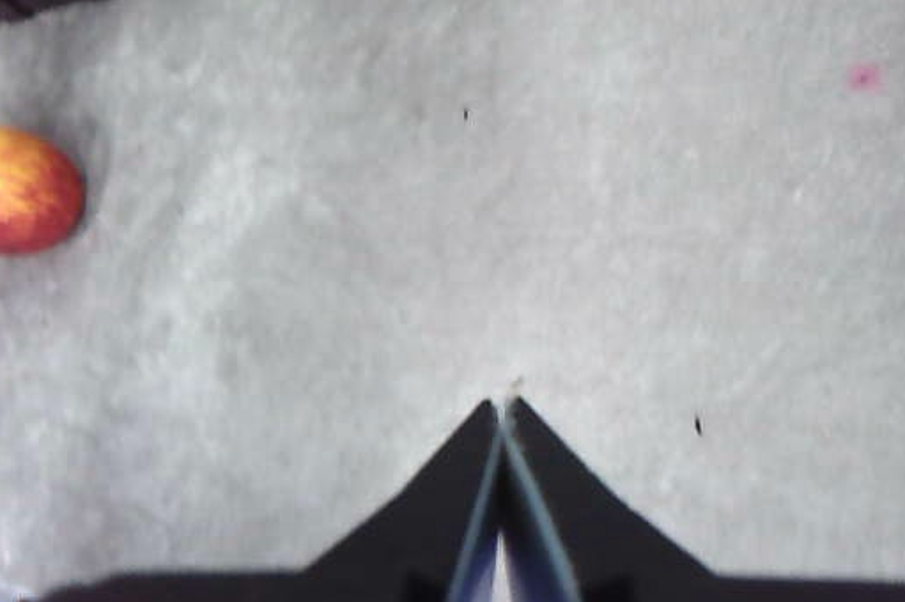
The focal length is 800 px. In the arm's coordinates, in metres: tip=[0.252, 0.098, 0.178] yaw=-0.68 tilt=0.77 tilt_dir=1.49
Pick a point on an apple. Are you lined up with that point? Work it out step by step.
Apple: pixel (6, 190)
Where the gripper would land if it went straight down: (729, 443)
Error right in the image ≈ -0.358 m
Error up in the image ≈ 0.129 m
Image right, in the arm's axes = (cos(yaw), sin(yaw)) = (cos(-0.68), sin(-0.68)) = (0.778, -0.629)
Image up, in the arm's axes = (-sin(yaw), cos(yaw)) = (0.629, 0.778)
Move = error right × image right + error up × image up = -0.358 × (0.778, -0.629) + 0.129 × (0.629, 0.778) = (-0.197, 0.326) m
Goal = tip + move = (0.252, 0.098) + (-0.197, 0.326) = (0.055, 0.424) m
Distance to move = √((-0.197)² + 0.326²) = 0.381 m
Lined up (within 0.02 m)? 0.381 ≥ 0.02, so no
